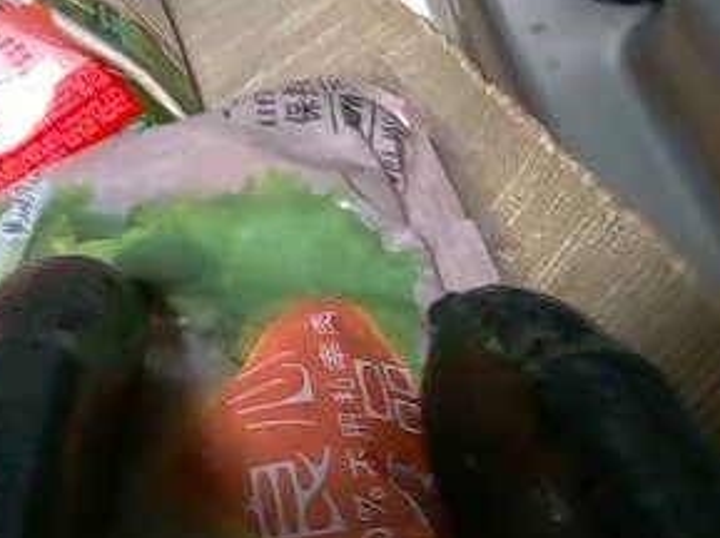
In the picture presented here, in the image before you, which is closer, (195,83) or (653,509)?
(653,509)

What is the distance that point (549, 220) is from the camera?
0.112 metres

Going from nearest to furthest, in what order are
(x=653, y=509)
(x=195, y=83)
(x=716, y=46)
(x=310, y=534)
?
(x=653, y=509) < (x=310, y=534) < (x=716, y=46) < (x=195, y=83)

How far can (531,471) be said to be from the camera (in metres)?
0.078

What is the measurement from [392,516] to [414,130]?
0.056 meters

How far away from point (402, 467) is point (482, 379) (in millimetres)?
13

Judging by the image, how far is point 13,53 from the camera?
0.524 ft

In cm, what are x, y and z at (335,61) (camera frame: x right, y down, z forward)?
(-0.4, -3.2, 15.3)

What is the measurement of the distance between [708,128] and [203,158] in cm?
5.9

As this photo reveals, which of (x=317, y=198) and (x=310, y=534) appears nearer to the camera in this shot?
(x=310, y=534)

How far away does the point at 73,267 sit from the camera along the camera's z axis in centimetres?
9.7

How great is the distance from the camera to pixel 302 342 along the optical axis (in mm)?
105

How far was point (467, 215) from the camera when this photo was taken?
120 millimetres

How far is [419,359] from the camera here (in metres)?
0.105

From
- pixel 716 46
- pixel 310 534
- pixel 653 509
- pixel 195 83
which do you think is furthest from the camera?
pixel 195 83

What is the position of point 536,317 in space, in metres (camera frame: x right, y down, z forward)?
(0.015, 0.004, 0.094)

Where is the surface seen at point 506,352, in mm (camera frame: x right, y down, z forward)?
(12, 7, 88)

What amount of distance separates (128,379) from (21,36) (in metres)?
0.088

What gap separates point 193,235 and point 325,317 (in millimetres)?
21

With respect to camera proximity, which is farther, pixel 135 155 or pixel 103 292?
pixel 135 155

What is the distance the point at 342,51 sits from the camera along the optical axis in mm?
154

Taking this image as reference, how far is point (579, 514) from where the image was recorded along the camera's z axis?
2.81 inches
